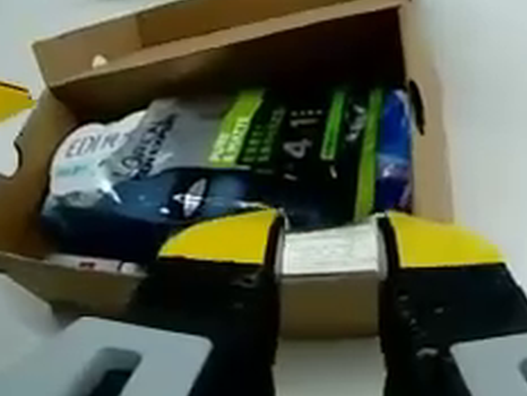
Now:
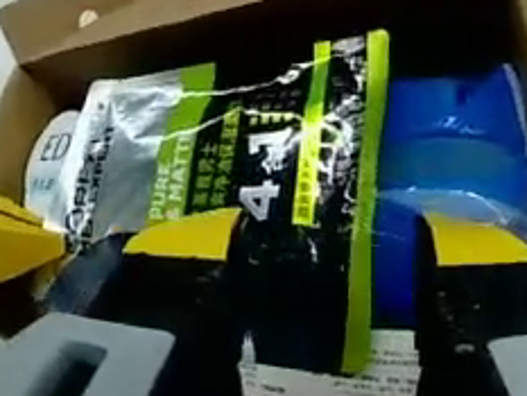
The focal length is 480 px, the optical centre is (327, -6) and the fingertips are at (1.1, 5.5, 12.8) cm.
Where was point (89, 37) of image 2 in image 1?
[102, 70]
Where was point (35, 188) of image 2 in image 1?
[60, 176]
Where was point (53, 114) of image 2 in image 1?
[76, 124]
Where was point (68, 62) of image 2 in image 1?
[86, 87]
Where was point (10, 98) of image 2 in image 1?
[41, 110]
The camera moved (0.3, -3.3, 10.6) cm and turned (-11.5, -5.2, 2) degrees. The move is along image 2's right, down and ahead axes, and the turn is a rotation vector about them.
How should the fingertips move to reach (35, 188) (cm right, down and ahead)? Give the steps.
Same point in image 1: (60, 176)
Lens distortion: large, but it mostly cancels out here
Corrected for the turn = (60, 176) rotated by (11.5, 5.2, -2) degrees = (131, 74)
Parallax in y = 74 - 188 = -114 px
Pixels from centre = 74 - (-6) = 80 px
Depth = (focal length * move down - pixels from centre * move ahead) / parallax = (480 * (-3.3) - 80 * 10.6) / (-114) = (-1584 - 848) / (-114) = -2432 / (-114) = 21.3 cm
Right of the camera ~ -16.1 cm
Down from the camera ~ 10.7 cm
From the fingertips = (right, down, depth) - fingertips = (-16.1, 10.7, 21.3) - (1.1, 5.5, 12.8) = (-17.2, 5.2, 8.5) cm
Is that point where the fingertips would close? no
